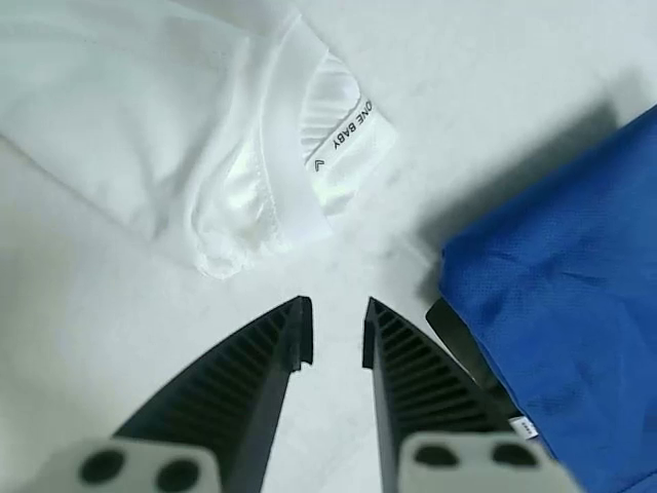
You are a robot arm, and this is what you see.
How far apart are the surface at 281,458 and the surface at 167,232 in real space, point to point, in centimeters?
about 13.5 cm
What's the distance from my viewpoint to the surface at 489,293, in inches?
about 7.9 in
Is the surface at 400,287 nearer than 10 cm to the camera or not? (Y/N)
N
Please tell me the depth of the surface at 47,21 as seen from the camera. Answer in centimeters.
about 19.2 cm
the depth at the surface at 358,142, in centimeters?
about 21.8 cm
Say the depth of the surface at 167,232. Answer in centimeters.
about 21.9 cm
